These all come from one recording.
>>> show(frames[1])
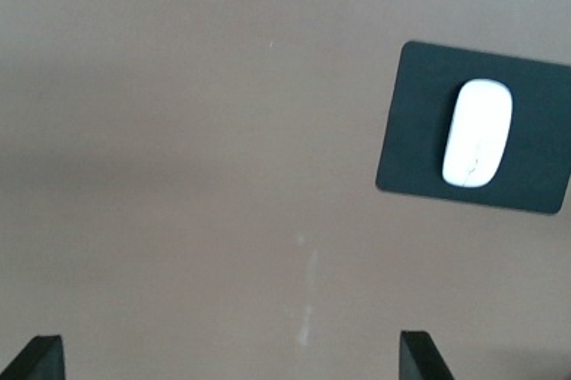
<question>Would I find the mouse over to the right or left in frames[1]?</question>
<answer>right</answer>
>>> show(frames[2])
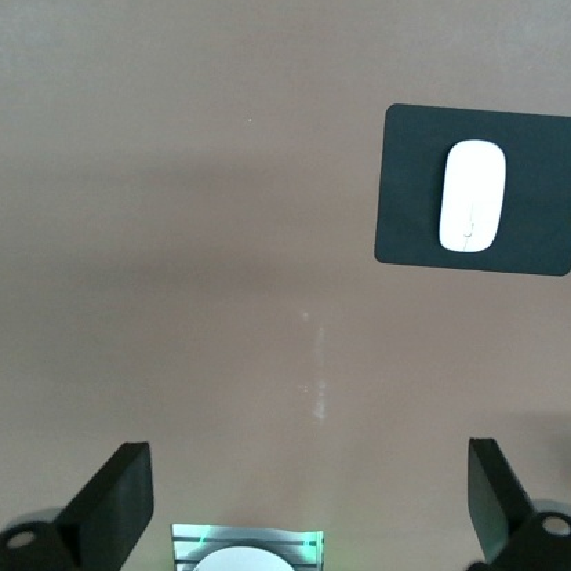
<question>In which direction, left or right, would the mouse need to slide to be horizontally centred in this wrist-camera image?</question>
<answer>left</answer>
